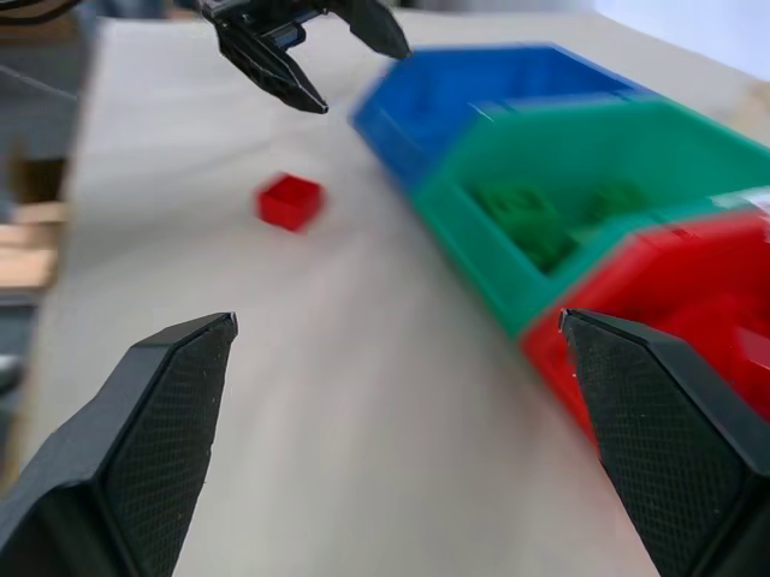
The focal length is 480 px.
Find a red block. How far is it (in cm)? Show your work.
Location: (290, 203)
Edges: (255, 192), (317, 211)
Apparent size = sqrt((317 - 255)**2 + (211 - 192)**2) = 65 px
True size ~ 4.0 cm
Distance = focal length * true size / apparent size = 480 * 4.0 / 65 = 29.5 cm
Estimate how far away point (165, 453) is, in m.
0.07
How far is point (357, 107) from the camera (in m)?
0.35
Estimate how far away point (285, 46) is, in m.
0.28
